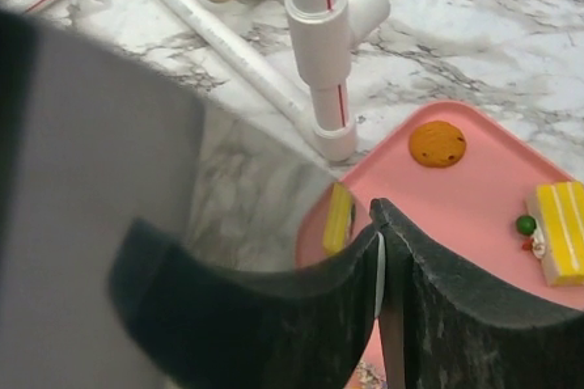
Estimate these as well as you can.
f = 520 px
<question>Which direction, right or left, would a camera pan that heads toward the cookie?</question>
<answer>right</answer>
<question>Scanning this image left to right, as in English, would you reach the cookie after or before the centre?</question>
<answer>after</answer>
